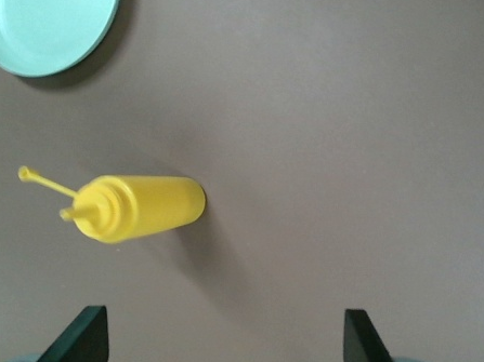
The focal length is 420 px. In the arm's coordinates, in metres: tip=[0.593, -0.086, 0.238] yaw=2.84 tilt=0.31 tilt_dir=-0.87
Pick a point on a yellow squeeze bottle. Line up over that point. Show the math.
Yellow squeeze bottle: at (116, 209)
Spot straight below the gripper: (310, 241)
Offset right in the picture ≈ -0.113 m
Offset up in the picture ≈ 0.037 m
Picture right, in the arm's axes = (cos(yaw), sin(yaw)) = (cos(2.84), sin(2.84)) = (-0.955, 0.297)
Picture up, in the arm's axes = (-sin(yaw), cos(yaw)) = (-0.297, -0.955)
Move = offset right * picture right + offset up * picture up = -0.113 * (-0.955, 0.297) + 0.037 * (-0.297, -0.955) = (0.097, -0.069) m
Goal = tip + move = (0.593, -0.086) + (0.097, -0.069) = (0.690, -0.155) m
Distance to move = sqrt(0.097^2 + (-0.069)^2) = 0.119 m
Lined up already (within 0.02 m)? 0.119 >= 0.02, so no
